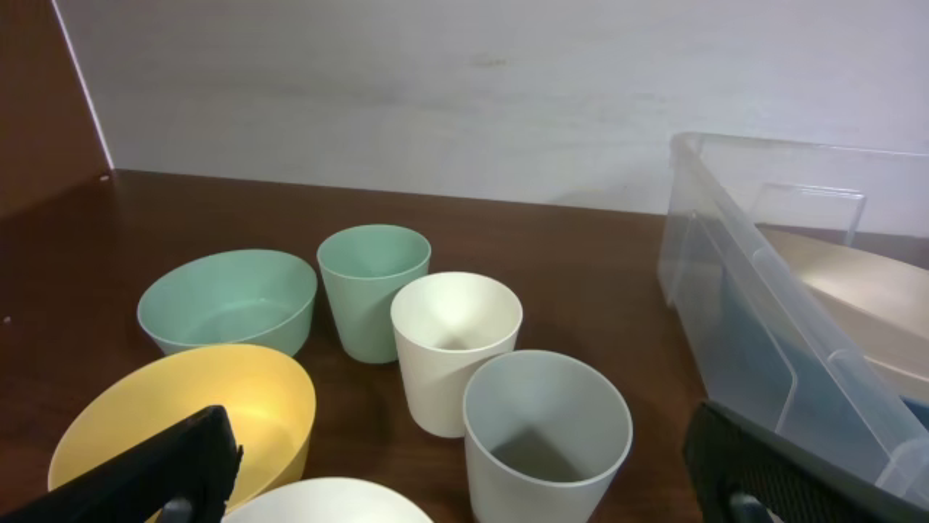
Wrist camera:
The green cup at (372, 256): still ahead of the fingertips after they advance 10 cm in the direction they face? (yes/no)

Yes

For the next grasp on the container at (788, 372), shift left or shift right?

right

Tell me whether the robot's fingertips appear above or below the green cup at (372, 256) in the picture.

Below

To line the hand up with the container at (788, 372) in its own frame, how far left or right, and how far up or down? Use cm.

15.1 to the right, 6.9 down

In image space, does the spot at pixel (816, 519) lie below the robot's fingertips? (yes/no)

Yes

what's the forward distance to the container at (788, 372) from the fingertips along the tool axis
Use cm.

10.2

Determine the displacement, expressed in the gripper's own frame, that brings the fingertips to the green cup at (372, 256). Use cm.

7.4 to the left, 8.7 down, 26.5 forward

